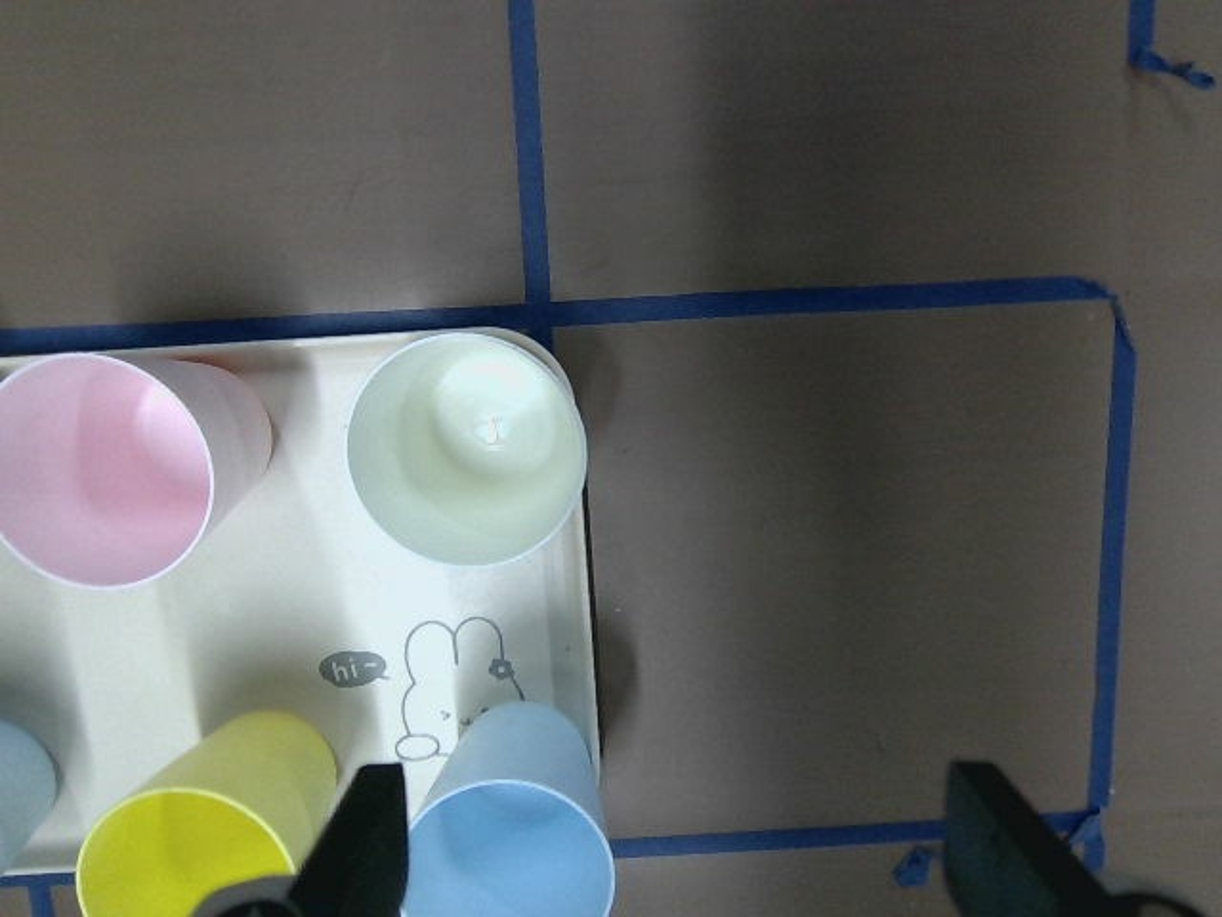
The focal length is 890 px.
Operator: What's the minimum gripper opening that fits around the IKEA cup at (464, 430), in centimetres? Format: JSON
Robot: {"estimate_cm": 8.7}
